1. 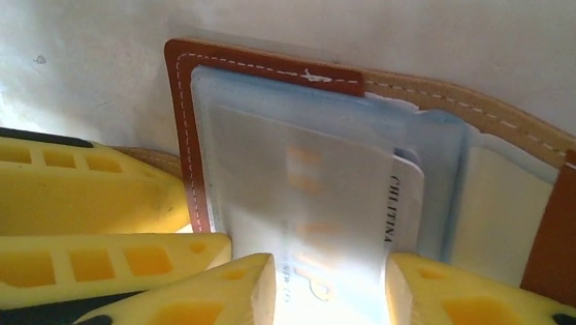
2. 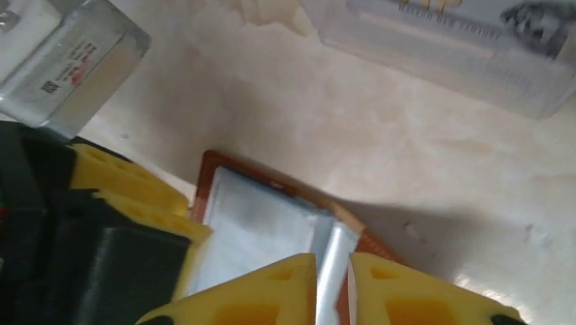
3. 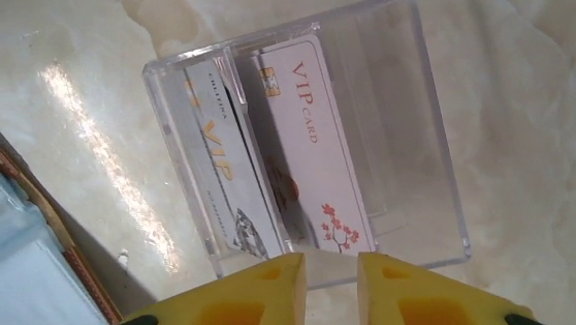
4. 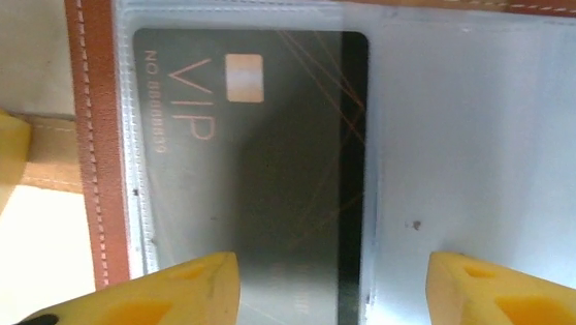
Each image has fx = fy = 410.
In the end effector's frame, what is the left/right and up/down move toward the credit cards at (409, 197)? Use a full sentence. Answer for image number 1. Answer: Before approaching the credit cards at (409, 197), the arm must first move 1.6 centimetres to the right and 2.1 centimetres up.
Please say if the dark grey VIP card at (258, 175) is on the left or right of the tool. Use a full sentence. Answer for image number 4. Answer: To bring the tool in line with the dark grey VIP card at (258, 175), nudge it left.
